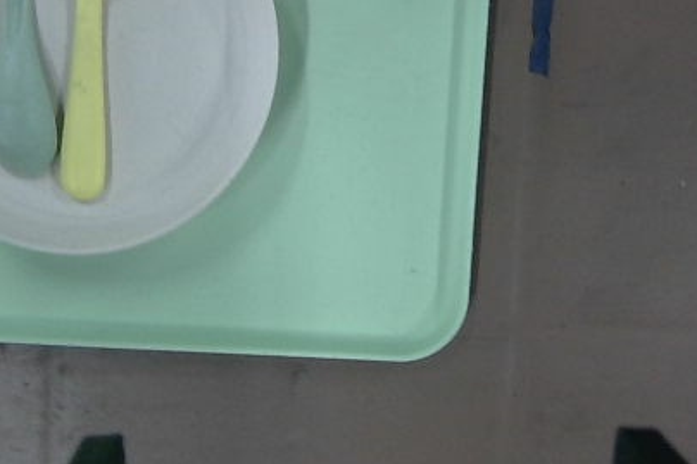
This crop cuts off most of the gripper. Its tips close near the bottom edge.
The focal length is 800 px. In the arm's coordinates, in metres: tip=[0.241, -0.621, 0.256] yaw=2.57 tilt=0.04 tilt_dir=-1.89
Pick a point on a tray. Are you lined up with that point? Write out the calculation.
Tray: pixel (333, 249)
Going straight down, the gripper lands at: (336, 247)
Offset right in the image ≈ -0.001 m
Offset up in the image ≈ -0.001 m
Image right, in the arm's axes = (cos(yaw), sin(yaw)) = (cos(2.57), sin(2.57)) = (-0.841, 0.541)
Image up, in the arm's axes = (-sin(yaw), cos(yaw)) = (-0.541, -0.841)
Move = offset right × image right + offset up × image up = -0.001 × (-0.841, 0.541) + (-0.001) × (-0.541, -0.841) = (0.001, 0.000) m
Goal = tip + move = (0.241, -0.621) + (0.001, 0.000) = (0.242, -0.621) m
Distance to move = √(0.001² + 0.000²) = 0.001 m
Lined up (within 0.02 m)? 0.001 < 0.02, so yes
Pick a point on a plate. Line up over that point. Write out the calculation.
Plate: pixel (192, 31)
Going straight down, the gripper lands at: (336, 247)
Offset right in the image ≈ -0.070 m
Offset up in the image ≈ 0.113 m
Image right, in the arm's axes = (cos(yaw), sin(yaw)) = (cos(2.57), sin(2.57)) = (-0.841, 0.541)
Image up, in the arm's axes = (-sin(yaw), cos(yaw)) = (-0.541, -0.841)
Move = offset right × image right + offset up × image up = -0.070 × (-0.841, 0.541) + 0.113 × (-0.541, -0.841) = (-0.002, -0.133) m
Goal = tip + move = (0.241, -0.621) + (-0.002, -0.133) = (0.239, -0.754) m
Distance to move = √((-0.002)² + (-0.133)²) = 0.133 m
Lined up before moving (within 0.02 m)? 0.133 ≥ 0.02, so no
